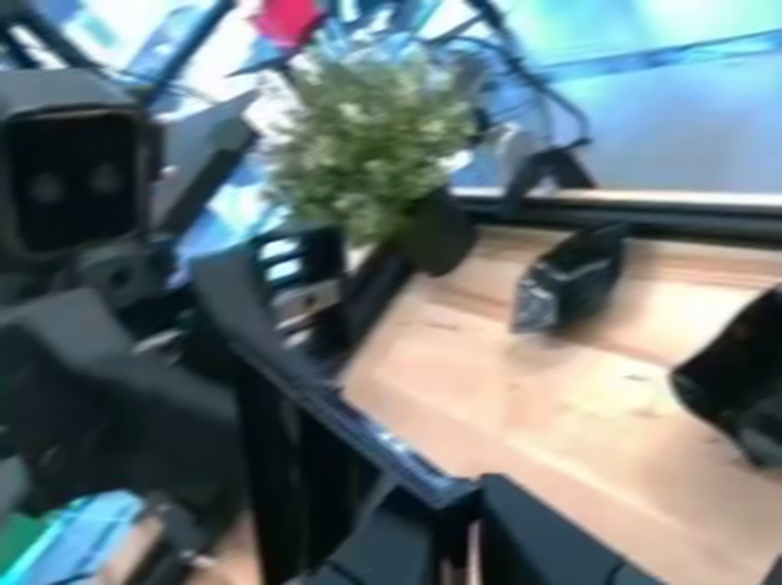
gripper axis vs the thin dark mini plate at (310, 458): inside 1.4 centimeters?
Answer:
No.
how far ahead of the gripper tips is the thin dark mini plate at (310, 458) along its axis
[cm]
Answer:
2.1 centimeters.
